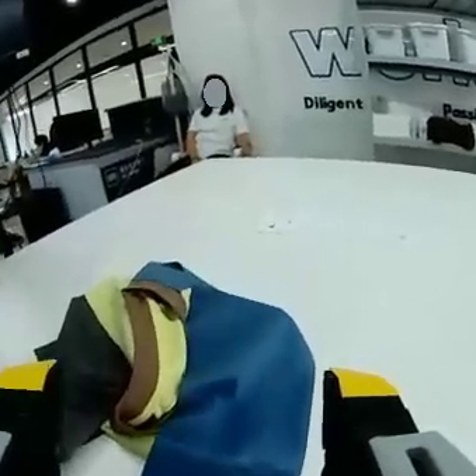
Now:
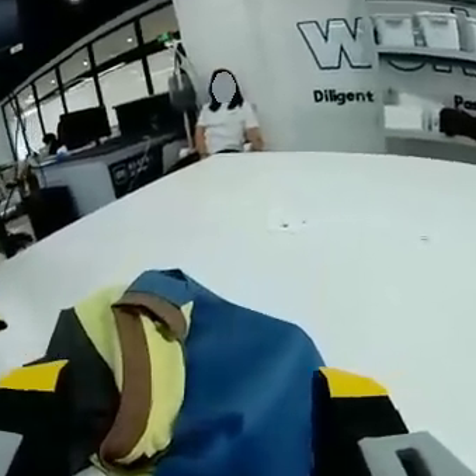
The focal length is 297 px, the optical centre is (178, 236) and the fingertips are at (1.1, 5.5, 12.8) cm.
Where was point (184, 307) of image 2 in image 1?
[184, 292]
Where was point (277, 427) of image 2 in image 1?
[267, 393]
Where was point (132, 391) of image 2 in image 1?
[142, 361]
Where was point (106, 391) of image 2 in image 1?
[115, 365]
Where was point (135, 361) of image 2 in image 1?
[144, 336]
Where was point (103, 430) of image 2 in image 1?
[116, 395]
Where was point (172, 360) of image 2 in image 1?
[175, 335]
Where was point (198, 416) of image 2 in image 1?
[199, 380]
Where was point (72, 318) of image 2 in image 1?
[83, 304]
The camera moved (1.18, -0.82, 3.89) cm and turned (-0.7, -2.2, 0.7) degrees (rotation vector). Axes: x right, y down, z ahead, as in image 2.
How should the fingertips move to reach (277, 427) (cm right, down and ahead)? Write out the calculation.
In image 1: (267, 393)
Lens distortion: too large to triangulate
Depth ~ 15.3 cm
Right of the camera ~ 6.3 cm
Down from the camera ~ 12.1 cm
Offset = (right, down, depth) - fingertips = (6.3, 12.1, 15.3) - (1.1, 5.5, 12.8) = (5.2, 6.6, 2.5) cm
Between the fingers? no
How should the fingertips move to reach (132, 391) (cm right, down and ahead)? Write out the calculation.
In image 1: (142, 361)
Lens distortion: too large to triangulate
Depth ~ 16.6 cm
Right of the camera ~ -2.9 cm
Down from the camera ~ 9.6 cm
Offset = (right, down, depth) - fingertips = (-2.9, 9.6, 16.6) - (1.1, 5.5, 12.8) = (-4.0, 4.1, 3.8) cm
Between the fingers? no
